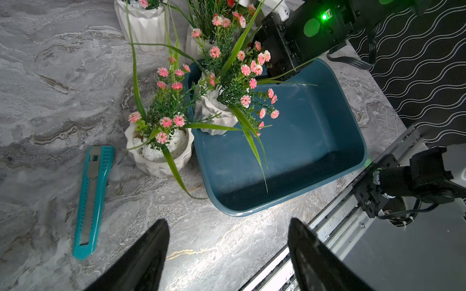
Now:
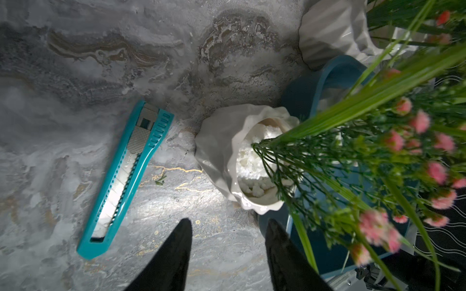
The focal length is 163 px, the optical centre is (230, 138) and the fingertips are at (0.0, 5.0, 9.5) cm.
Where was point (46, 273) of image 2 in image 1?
[58, 281]
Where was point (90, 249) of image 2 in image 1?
[81, 252]
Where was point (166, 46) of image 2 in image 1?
[99, 113]
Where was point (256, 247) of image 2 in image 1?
[226, 219]
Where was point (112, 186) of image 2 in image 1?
[86, 205]
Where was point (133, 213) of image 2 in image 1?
[107, 220]
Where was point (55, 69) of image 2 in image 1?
[40, 153]
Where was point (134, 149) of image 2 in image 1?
[92, 175]
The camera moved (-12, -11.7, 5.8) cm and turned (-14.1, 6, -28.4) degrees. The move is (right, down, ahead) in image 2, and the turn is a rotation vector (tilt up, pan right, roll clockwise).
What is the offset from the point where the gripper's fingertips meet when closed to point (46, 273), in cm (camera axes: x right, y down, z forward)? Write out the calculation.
Match in image 1: (58, 281)
Lens distortion: small
With the camera's turn undone = (58, 281) rotated by (14.1, -6, 28.4) degrees = (-1, 139)
Parallax in y = 139 - 273 = -134 px
Pixels from centre = 139 - 138 = 1 px
Depth = (focal length × move down - pixels from centre × move ahead) / parallax = (163 × (-11.7) - 1 × 5.8) / (-134) = (-1907.1 - 5.8) / (-134) = -1912.9 / (-134) = 14.3 cm
Right of the camera ≈ -16.1 cm
Down from the camera ≈ 11.2 cm
From the fingertips = (right, down, depth) - fingertips = (-16.1, 11.2, 14.3) - (0.0, 5.0, 9.5) = (-16.1, 6.2, 4.8) cm
Between the fingers? no
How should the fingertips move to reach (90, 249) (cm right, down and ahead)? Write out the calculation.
Match in image 1: (81, 252)
Lens distortion: small
With the camera's turn undone = (81, 252) rotated by (14.1, -6, 28.4) degrees = (31, 124)
Parallax in y = 124 - 249 = -125 px
Pixels from centre = 124 - 138 = -14 px
Depth = (focal length × move down - pixels from centre × move ahead) / parallax = (163 × (-11.7) - (-14) × 5.8) / (-125) = (-1907.1 - (-81.2)) / (-125) = -1825.9 / (-125) = 14.6 cm
Right of the camera ≈ -12.5 cm
Down from the camera ≈ 9.4 cm
From the fingertips = (right, down, depth) - fingertips = (-12.5, 9.4, 14.6) - (0.0, 5.0, 9.5) = (-12.5, 4.4, 5.1) cm
Between the fingers? no
